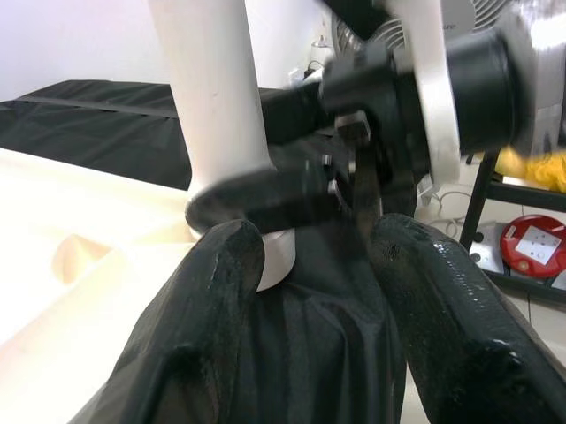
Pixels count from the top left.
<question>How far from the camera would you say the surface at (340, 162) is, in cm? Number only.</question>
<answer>13.7</answer>
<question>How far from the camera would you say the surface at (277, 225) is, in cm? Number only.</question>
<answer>14.3</answer>
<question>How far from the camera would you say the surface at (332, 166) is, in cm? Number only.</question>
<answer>13.5</answer>
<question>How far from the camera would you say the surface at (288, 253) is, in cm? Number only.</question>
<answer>19.7</answer>
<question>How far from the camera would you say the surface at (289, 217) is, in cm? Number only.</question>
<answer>13.8</answer>
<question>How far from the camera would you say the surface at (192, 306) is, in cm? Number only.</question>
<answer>6.1</answer>
